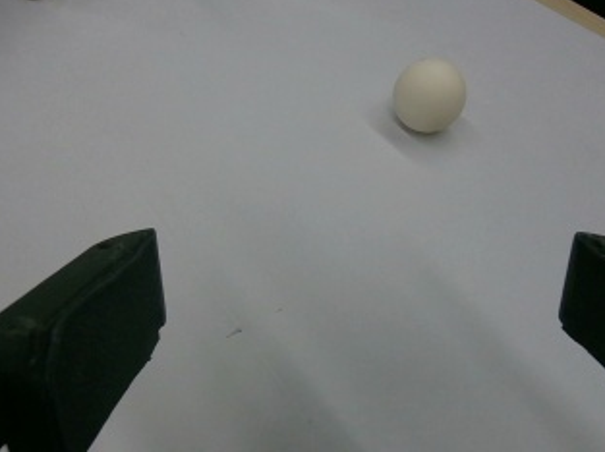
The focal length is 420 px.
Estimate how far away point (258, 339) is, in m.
0.157
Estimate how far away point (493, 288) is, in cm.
18.5
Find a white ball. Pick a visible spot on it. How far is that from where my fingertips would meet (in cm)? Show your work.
Where the fingertips would meet: pixel (359, 244), depth ≈ 11.2 cm
White ball: pixel (430, 85), depth ≈ 21.8 cm
Ahead = object depth - fingertip depth = 21.8 - 11.2 = 10.6 cm
Right of the fingertips ≈ 4.5 cm
Down from the fingertips ≈ -7.6 cm
Distance = √(ahead² + right² + down²) = √(10.6² + 4.5² + (-7.6)²) = 13.8 cm
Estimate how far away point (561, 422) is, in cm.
15.4
